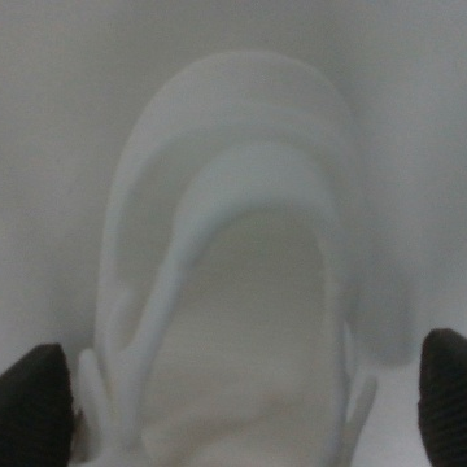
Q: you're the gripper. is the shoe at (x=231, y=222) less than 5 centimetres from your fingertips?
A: Yes.
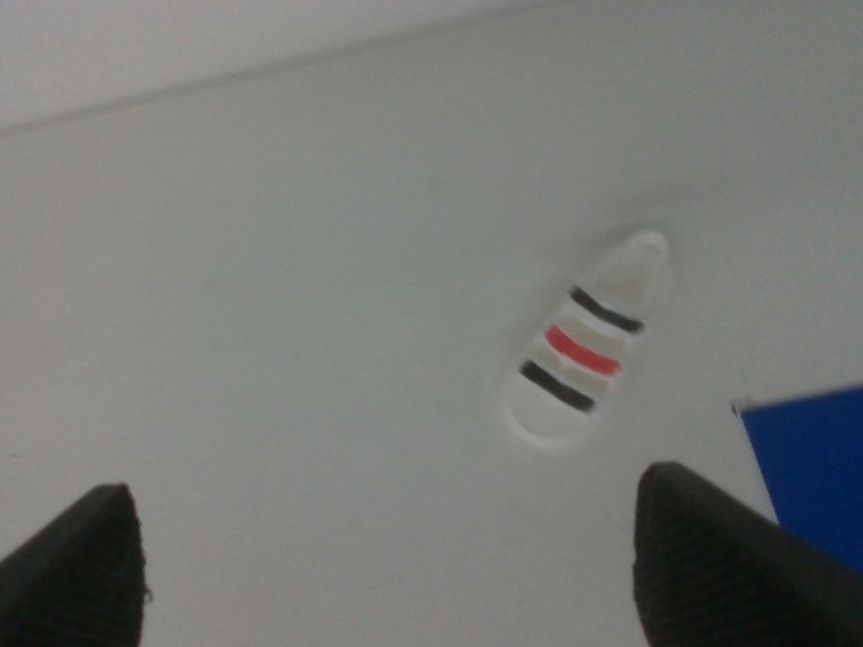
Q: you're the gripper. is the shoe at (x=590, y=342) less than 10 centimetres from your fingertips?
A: No.
